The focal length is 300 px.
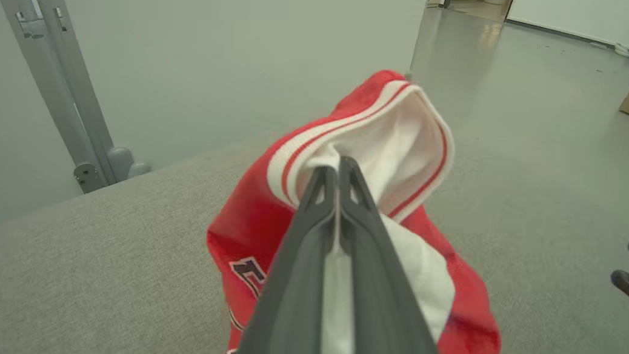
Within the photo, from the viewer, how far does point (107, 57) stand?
1.646 feet

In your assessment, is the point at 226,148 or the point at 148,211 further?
the point at 226,148

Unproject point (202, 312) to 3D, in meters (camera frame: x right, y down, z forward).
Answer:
(-0.083, 0.100, 0.229)

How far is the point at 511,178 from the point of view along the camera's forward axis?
0.427 m

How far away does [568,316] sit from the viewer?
262 millimetres

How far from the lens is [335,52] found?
82.2 cm

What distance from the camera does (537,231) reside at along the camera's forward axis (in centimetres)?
34.1

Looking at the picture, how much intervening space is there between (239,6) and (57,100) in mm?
368

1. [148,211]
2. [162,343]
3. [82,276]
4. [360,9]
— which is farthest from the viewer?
[360,9]

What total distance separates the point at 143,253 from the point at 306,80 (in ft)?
2.137

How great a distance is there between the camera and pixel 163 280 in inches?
9.72

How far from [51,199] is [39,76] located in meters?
0.235

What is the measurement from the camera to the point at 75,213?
0.307 metres

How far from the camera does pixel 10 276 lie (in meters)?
0.241

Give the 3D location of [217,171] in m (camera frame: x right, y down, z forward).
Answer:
(-0.121, -0.007, 0.376)

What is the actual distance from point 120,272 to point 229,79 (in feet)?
1.690

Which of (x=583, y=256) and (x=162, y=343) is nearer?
(x=162, y=343)

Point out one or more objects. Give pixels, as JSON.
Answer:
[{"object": "garment", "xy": [400, 136]}]
